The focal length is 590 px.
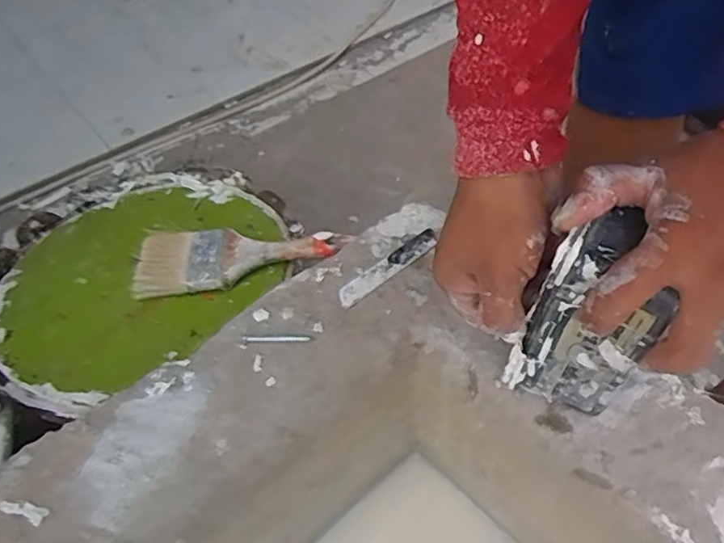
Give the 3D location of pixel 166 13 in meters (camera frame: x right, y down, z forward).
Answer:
(-0.447, -0.593, 1.401)

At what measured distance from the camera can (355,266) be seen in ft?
1.549

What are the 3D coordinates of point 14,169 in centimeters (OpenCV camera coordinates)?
(-58.1, -17.2, 104.5)

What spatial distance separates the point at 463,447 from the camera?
50.2cm

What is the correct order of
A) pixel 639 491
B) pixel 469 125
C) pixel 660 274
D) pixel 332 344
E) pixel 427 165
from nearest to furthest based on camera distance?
pixel 660 274 < pixel 469 125 < pixel 639 491 < pixel 332 344 < pixel 427 165

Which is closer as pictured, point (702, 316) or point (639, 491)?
point (702, 316)

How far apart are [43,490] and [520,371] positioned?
299 mm

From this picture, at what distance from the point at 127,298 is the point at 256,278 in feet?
0.387

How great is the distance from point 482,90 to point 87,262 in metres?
0.476

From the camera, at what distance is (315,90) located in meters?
1.161

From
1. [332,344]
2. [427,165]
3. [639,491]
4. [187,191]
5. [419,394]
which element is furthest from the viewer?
[427,165]

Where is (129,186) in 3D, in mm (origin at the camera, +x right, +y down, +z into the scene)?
(-263, -97, 697)

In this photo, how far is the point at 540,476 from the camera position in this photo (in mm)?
413

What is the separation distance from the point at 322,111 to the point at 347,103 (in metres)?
0.050

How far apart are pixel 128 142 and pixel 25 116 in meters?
0.316

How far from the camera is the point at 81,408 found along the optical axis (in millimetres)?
506

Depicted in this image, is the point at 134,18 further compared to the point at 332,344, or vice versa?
the point at 134,18

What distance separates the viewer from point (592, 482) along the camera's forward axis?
365mm

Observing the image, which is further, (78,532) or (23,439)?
(23,439)

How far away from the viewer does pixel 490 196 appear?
1.017 ft

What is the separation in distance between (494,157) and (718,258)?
0.381 ft

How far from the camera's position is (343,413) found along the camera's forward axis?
436 mm

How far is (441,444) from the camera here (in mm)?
537
